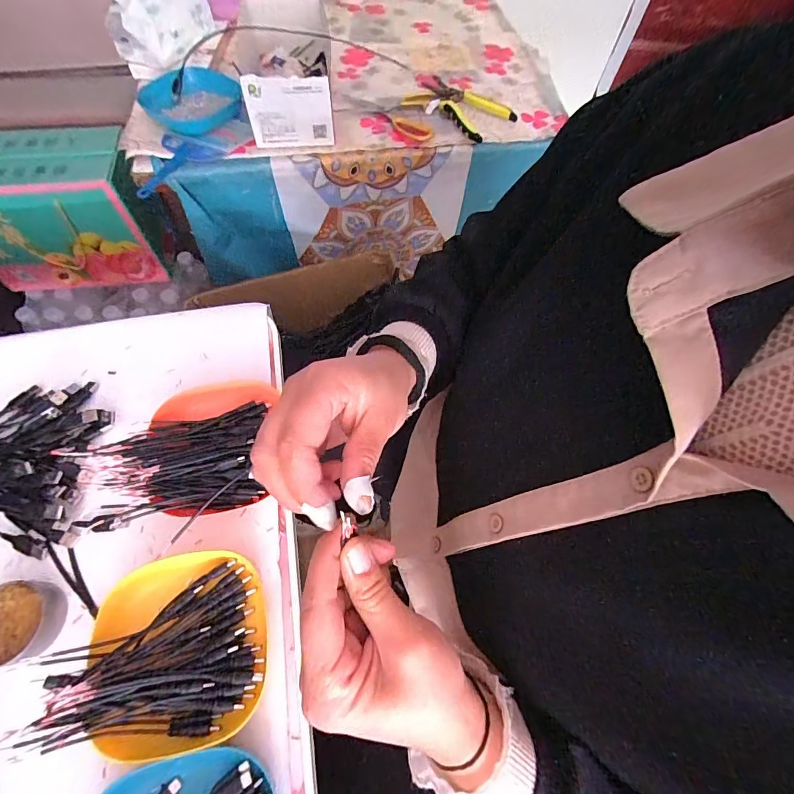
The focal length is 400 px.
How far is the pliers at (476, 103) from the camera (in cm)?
66.8
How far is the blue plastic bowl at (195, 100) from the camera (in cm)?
63.0
